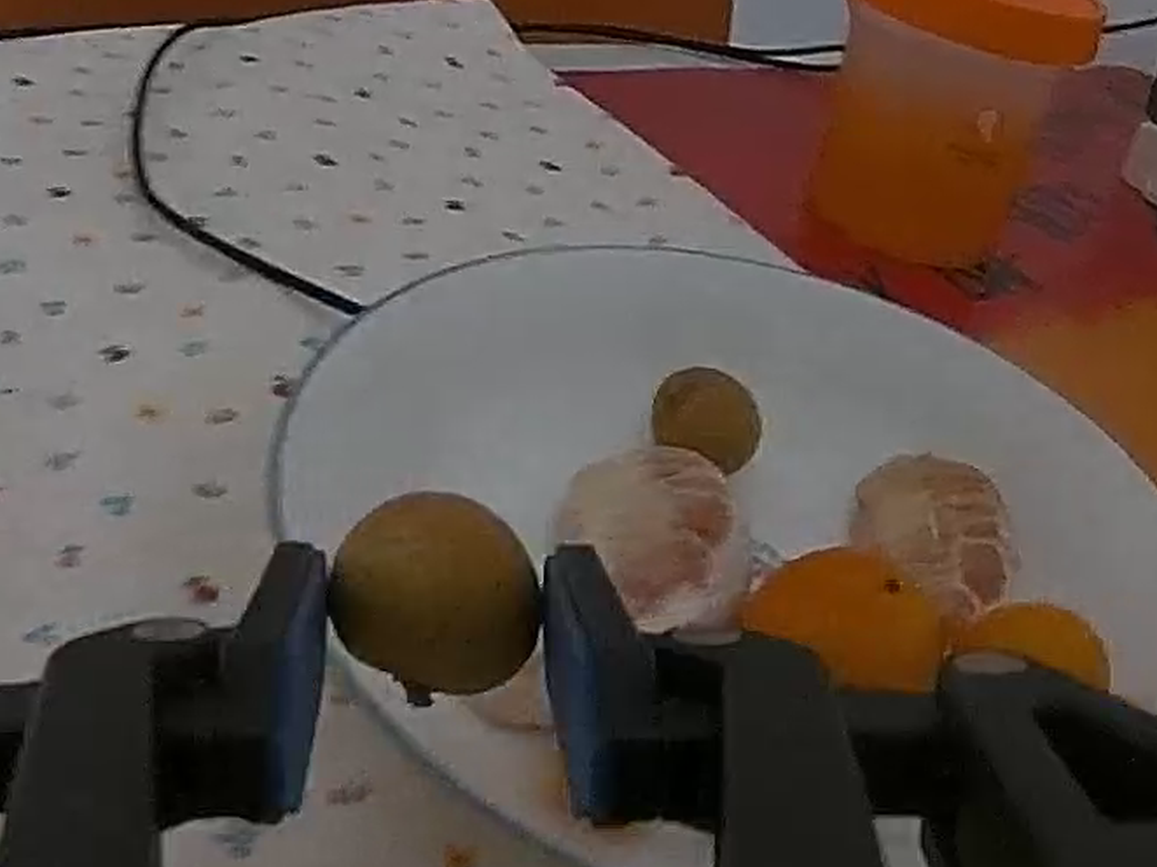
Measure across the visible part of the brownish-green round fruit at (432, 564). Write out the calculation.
Actual size ~ 2.4 cm
Edge pixels: (430, 491), (438, 694)
Size in pixels = sqrt((438 - 430)**2 + (694 - 491)**2) = 203 px
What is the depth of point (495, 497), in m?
0.289
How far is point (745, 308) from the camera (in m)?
0.337
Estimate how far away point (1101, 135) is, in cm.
63.3
